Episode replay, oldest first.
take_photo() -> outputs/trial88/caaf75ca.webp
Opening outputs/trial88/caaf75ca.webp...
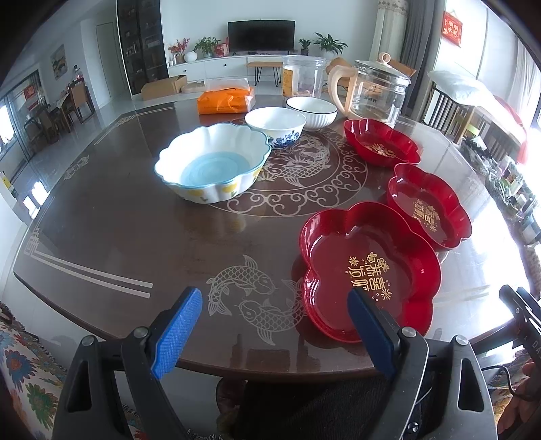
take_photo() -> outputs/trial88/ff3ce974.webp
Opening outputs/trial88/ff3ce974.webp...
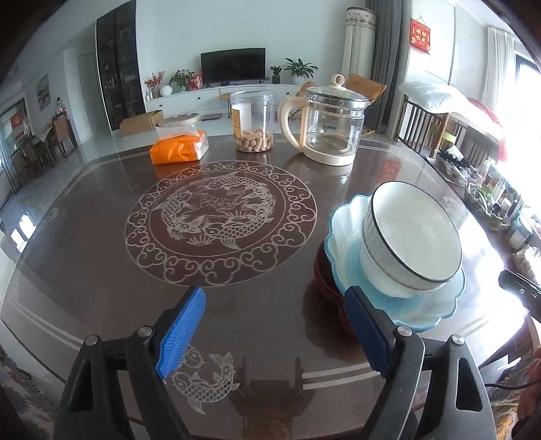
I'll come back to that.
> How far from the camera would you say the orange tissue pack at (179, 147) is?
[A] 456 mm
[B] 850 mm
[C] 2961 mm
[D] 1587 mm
A
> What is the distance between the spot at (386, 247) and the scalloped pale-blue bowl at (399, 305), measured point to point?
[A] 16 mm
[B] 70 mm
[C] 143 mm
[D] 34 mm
B
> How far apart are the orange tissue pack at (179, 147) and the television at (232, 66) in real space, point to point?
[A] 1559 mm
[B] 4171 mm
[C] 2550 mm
C
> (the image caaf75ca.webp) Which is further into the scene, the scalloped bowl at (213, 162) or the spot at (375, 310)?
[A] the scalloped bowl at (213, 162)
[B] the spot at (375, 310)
A
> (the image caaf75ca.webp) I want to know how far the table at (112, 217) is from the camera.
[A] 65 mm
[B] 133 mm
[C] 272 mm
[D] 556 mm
C
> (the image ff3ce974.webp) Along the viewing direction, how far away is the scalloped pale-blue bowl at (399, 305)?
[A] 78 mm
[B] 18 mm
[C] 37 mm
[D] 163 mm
D
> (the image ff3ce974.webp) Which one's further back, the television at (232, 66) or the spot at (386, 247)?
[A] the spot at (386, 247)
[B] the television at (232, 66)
B
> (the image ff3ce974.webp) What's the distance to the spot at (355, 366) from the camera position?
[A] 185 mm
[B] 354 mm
A
